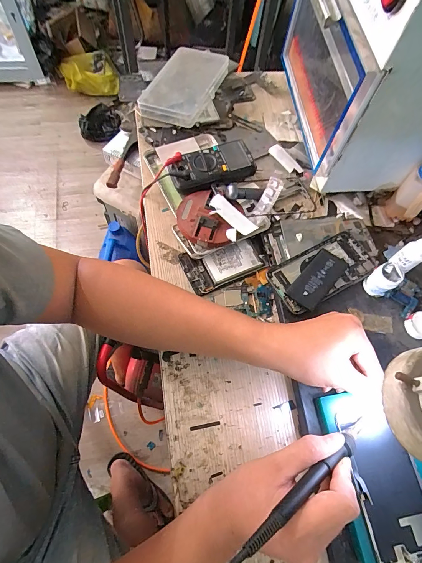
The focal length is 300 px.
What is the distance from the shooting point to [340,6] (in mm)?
397

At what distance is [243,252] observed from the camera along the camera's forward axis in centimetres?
44.3

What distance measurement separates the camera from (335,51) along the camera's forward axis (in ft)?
1.338

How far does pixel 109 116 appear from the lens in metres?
1.536

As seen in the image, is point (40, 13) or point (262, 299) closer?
point (262, 299)

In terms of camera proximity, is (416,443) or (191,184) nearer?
(416,443)

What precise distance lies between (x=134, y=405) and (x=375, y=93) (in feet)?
3.343

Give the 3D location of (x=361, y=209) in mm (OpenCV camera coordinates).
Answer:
(247, -113, 509)

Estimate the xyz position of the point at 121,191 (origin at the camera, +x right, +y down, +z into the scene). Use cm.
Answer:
(-28.2, -27.2, 98.8)

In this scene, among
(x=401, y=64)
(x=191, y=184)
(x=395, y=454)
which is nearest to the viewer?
(x=395, y=454)

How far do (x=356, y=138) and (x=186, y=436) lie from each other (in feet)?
1.427

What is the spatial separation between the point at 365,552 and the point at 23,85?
221.8cm

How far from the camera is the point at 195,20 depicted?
5.951 ft

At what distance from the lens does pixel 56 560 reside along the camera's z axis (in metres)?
0.411

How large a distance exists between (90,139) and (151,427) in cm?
136.7

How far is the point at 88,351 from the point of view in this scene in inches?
22.96

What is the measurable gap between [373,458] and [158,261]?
1.186 ft

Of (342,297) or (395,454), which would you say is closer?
(395,454)

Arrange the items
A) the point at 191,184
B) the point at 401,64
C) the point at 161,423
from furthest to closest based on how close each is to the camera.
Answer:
the point at 161,423
the point at 191,184
the point at 401,64

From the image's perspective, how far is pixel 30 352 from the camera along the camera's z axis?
54.2 centimetres

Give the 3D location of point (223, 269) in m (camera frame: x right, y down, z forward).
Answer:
(0.017, -0.012, 0.428)

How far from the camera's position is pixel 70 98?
1663mm

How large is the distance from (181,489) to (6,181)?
5.189 ft
